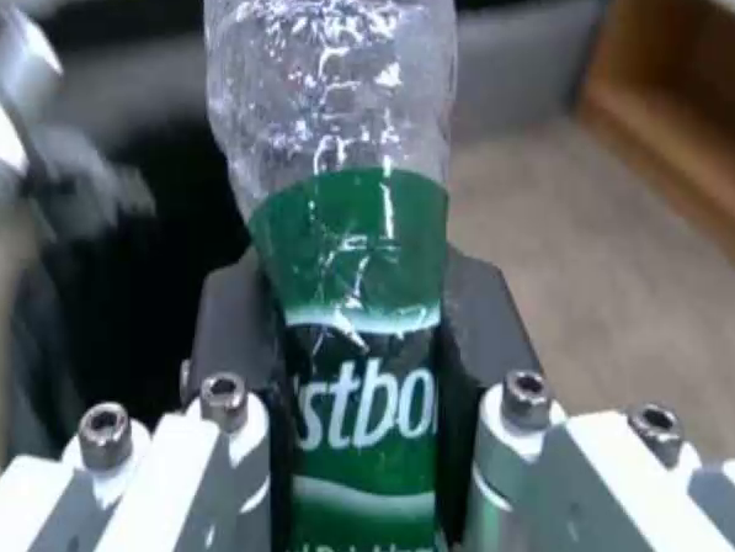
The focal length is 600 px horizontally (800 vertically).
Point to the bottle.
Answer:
[333,72]

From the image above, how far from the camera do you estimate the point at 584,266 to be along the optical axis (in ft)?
3.400

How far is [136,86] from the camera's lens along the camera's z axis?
873 mm

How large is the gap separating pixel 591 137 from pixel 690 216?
22.5 cm

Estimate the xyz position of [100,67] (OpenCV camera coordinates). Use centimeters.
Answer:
(-38.9, -22.9, 82.9)

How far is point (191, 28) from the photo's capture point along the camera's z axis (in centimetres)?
86.1

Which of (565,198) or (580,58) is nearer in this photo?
(565,198)

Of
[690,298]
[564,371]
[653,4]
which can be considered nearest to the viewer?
[564,371]

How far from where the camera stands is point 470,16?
1.097 meters

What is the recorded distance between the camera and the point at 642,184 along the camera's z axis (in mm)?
1225

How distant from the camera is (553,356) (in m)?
0.895

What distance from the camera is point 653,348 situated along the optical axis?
0.947 metres

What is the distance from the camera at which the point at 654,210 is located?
1.172 meters

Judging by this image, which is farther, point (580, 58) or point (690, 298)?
point (580, 58)

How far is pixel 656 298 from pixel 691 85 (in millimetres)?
518

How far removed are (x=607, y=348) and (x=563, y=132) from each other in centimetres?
47.7

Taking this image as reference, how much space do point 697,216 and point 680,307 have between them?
0.668ft

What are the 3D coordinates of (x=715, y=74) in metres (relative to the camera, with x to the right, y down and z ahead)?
(0.721, -0.317, 1.359)
